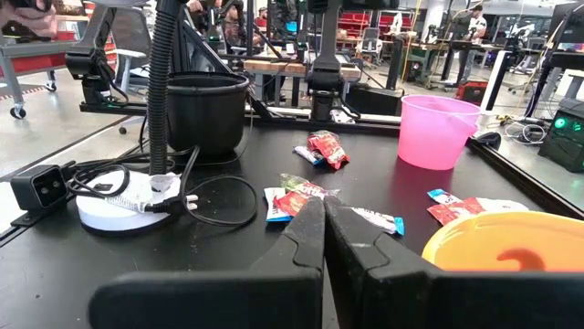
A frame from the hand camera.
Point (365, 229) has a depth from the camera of 7.7 centimetres.
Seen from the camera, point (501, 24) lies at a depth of 473.0 centimetres.
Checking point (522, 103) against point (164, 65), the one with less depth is point (164, 65).
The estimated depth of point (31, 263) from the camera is 29.9 centimetres.
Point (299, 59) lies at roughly 242.0 centimetres from the camera.
